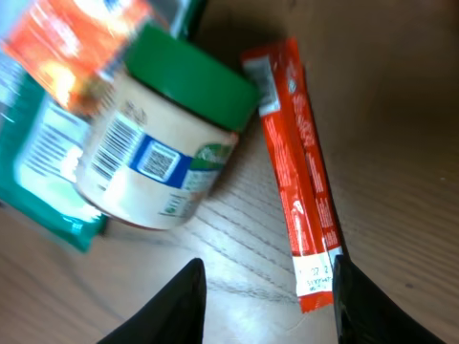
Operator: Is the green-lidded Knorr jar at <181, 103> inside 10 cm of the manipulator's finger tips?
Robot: yes
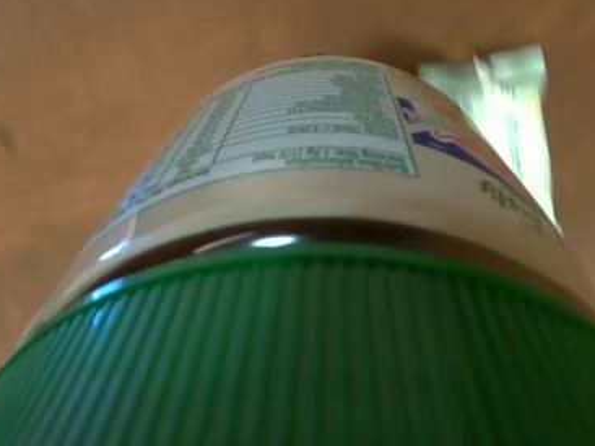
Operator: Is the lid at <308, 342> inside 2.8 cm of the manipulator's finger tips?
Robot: no
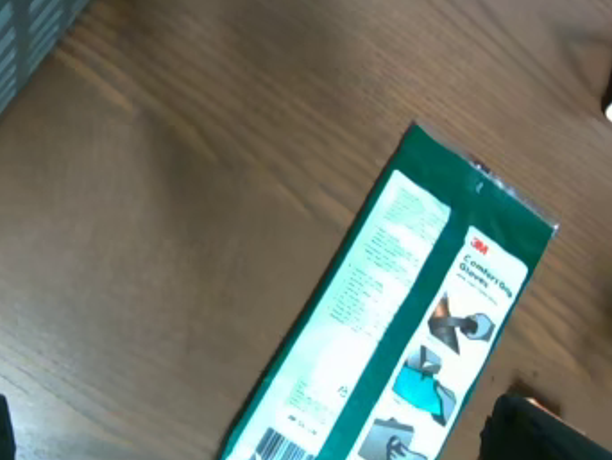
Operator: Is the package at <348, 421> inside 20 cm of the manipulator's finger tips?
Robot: no
